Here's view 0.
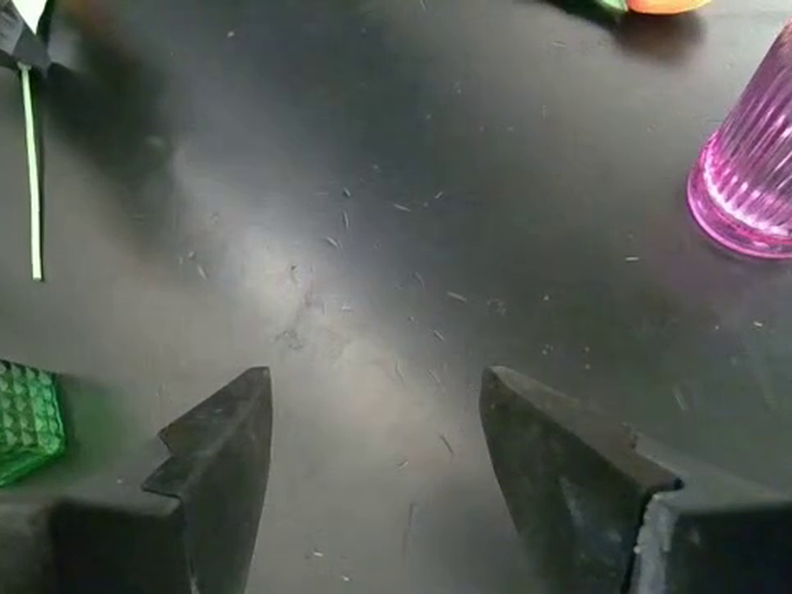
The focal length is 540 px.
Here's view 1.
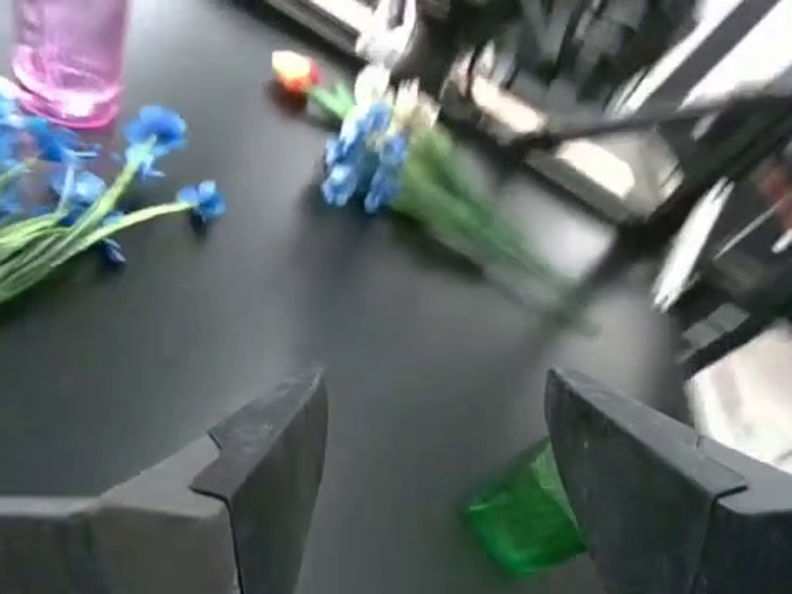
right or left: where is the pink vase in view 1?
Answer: left
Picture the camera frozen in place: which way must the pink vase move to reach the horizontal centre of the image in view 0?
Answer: left
